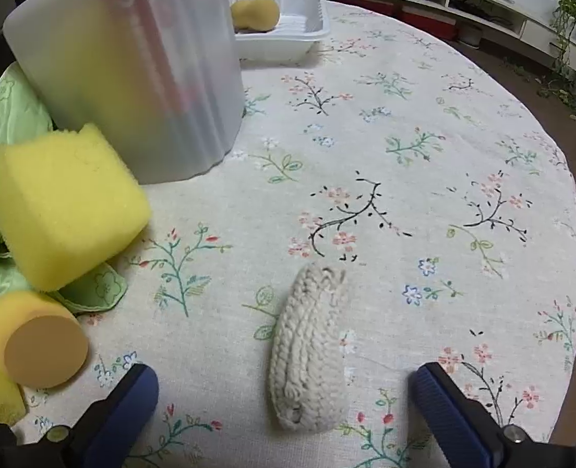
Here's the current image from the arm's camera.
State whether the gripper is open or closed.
The gripper is open.
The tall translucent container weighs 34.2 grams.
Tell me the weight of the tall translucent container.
The tall translucent container weighs 34.2 grams.
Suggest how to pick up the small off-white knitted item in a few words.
Pinch it gently across its narrow middle.
Can you measure the point at column 255, row 14 to the white tray at column 299, row 20 in mm? No need to be exact.
About 78 mm, straight-line.
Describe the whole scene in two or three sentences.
A table covered with a floral cloth holds a small, off-white knitted or woven item near the middle. On the left are a yellow block-like object, some rounded yellow and tan items, green material and a tall translucent container, with part of a white tray behind. Two dark gripper fingertips show at the bottom of the view.
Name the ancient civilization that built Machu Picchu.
The Inca
